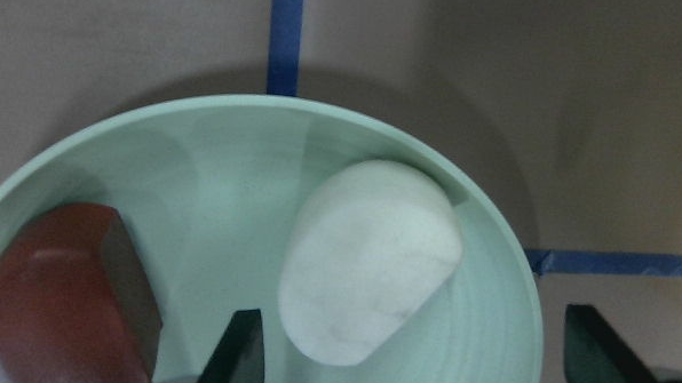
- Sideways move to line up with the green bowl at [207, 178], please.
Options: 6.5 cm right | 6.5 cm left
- 6.5 cm left
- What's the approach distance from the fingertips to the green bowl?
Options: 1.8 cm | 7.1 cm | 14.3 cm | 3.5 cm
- 1.8 cm
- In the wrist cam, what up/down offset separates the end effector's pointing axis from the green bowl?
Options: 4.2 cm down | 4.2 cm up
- 4.2 cm up
